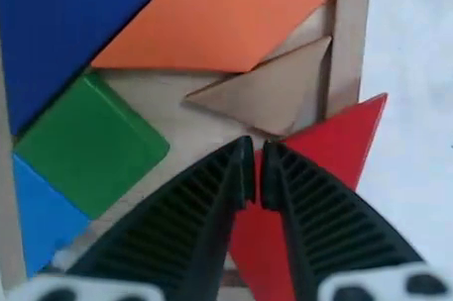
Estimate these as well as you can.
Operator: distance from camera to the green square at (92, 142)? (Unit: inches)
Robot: 5.9 inches
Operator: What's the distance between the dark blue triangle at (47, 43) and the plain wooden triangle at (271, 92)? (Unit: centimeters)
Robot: 7.4 centimeters
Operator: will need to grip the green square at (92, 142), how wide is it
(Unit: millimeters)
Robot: 37 millimeters
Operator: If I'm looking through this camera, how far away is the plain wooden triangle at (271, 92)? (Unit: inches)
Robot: 5.9 inches
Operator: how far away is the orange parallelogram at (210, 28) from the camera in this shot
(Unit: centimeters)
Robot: 14.2 centimeters
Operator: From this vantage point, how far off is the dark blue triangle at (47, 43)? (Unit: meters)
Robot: 0.145 meters
